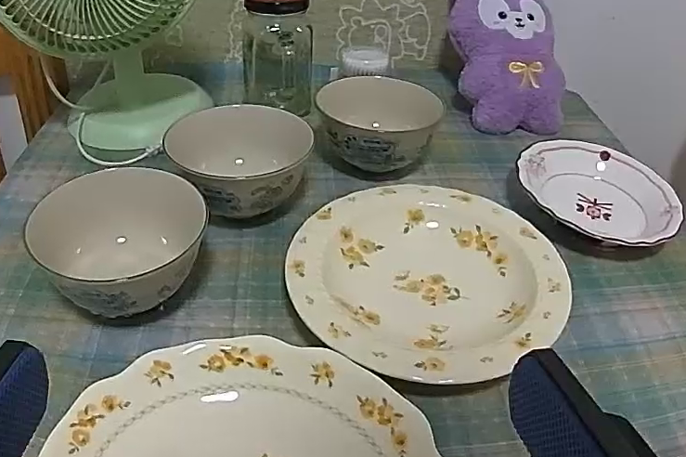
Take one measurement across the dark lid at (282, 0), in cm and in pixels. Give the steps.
True span ≈ 6.9 cm
Opposite edges: (243, 0), (308, 0)
Span in pixels = 308 − 243 = 65 px
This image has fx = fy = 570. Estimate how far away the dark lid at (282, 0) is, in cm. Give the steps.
Distance from the camera = focal length × true span ÷ span in pixels = 570 × 6.9 ÷ 65 = 60.5 cm
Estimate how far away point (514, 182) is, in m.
0.537
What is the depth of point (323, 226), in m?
0.430
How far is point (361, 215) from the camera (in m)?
0.446
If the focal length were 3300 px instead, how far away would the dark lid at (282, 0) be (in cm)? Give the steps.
Distance from the camera = focal length × true span ÷ span in pixels = 3300 × 6.9 ÷ 65 = 350.3 cm
